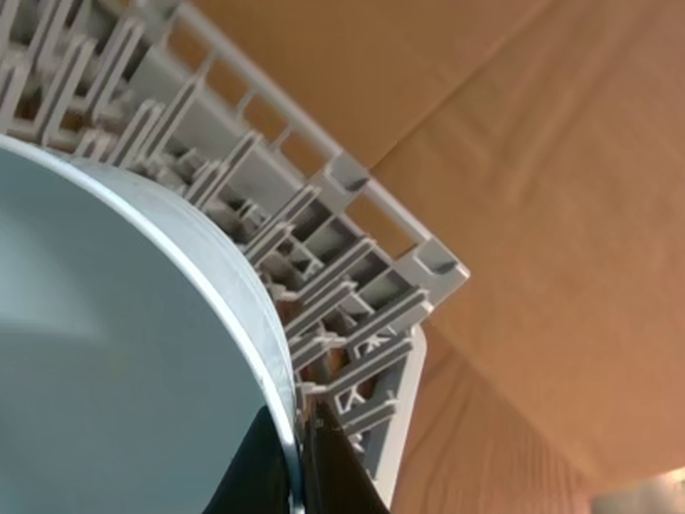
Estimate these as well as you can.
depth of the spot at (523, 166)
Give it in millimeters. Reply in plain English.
The camera is separated from the spot at (523, 166) by 459 mm.

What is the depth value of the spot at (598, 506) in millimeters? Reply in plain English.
Relative to the camera, the spot at (598, 506) sits at a depth of 579 mm.

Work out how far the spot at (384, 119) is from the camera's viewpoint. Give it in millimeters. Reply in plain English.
The camera's distance to the spot at (384, 119) comes out to 472 mm.

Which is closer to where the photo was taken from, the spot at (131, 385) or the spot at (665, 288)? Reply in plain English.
The spot at (131, 385) and the spot at (665, 288) differ in depth, and the closer of them is the spot at (131, 385).

